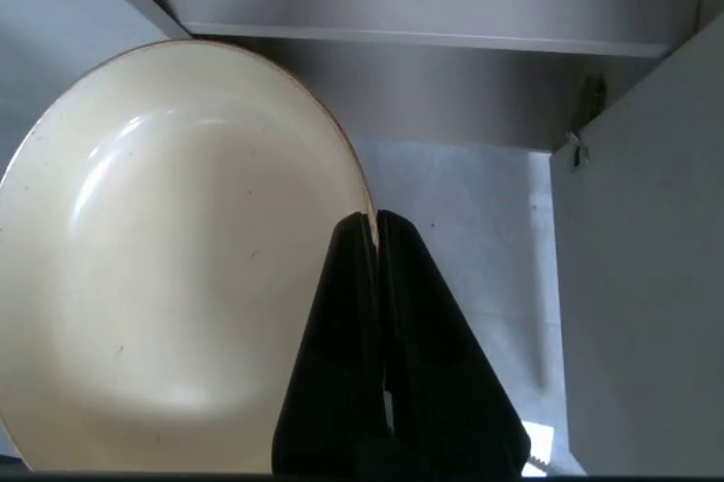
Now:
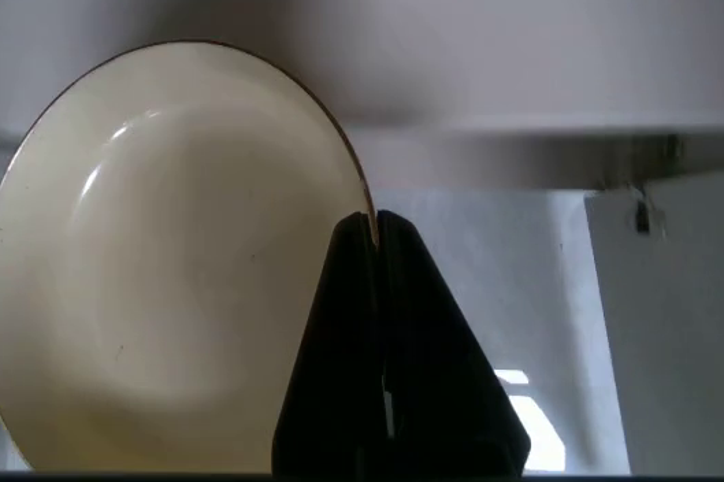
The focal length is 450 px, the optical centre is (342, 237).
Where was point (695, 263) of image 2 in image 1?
[597, 172]
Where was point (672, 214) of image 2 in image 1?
[590, 145]
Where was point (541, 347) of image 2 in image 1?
[509, 284]
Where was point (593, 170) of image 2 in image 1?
[552, 132]
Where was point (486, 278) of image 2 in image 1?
[471, 224]
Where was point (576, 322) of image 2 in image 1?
[539, 267]
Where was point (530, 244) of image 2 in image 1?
[508, 201]
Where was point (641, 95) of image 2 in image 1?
[543, 31]
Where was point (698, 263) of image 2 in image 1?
[598, 171]
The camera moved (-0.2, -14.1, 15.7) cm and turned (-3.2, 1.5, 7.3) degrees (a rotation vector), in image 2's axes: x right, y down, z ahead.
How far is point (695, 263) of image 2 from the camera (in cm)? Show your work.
Match in image 1: (597, 172)
Lens distortion: small
Without the rotation = (597, 172) rotated by (3.2, -1.5, -7.3) degrees = (573, 116)
Parallax in y = 116 − 263 = -147 px
Pixels from centre = 116 − 237 = -121 px
Depth = (focal length × move down − pixels from centre × move ahead) ÷ parallax = (450 × (-14.1) − (-121) × 15.7) ÷ (-147) = (-6345 − (-1899.7)) ÷ (-147) = -4445.3 ÷ (-147) = 30.2 cm
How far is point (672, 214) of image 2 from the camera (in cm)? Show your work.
Match in image 1: (590, 145)
Lens distortion: small
Without the rotation = (590, 145) rotated by (3.2, -1.5, -7.3) degrees = (563, 90)
Parallax in y = 90 − 214 = -124 px
Pixels from centre = 90 − 237 = -147 px
Depth = (focal length × move down − pixels from centre × move ahead) ÷ parallax = (450 × (-14.1) − (-147) × 15.7) ÷ (-124) = (-6345 − (-2307.9)) ÷ (-124) = -4037.1 ÷ (-124) = 32.6 cm
